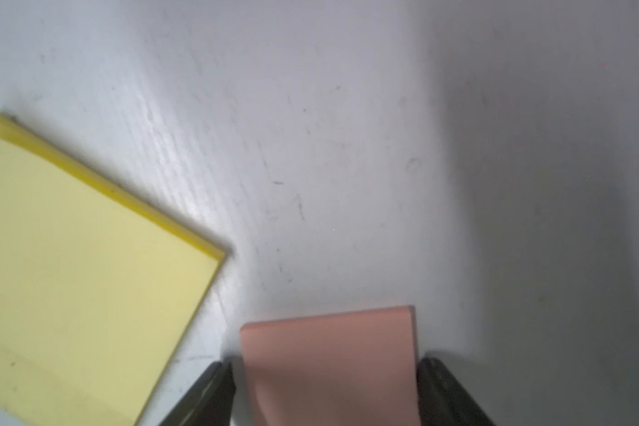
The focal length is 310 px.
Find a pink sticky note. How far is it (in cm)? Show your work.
Position in the image: (329, 367)
Edges: (252, 407), (416, 391)
Apparent size = sqrt((416 - 252)**2 + (407 - 391)**2) = 165 px
Actual size ~ 4.2 cm
Distance = focal length * actual size / apparent size = 310 * 4.2 / 165 = 7.9 cm
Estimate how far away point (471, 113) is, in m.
0.073
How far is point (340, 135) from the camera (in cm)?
7.4
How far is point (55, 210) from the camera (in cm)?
7.4
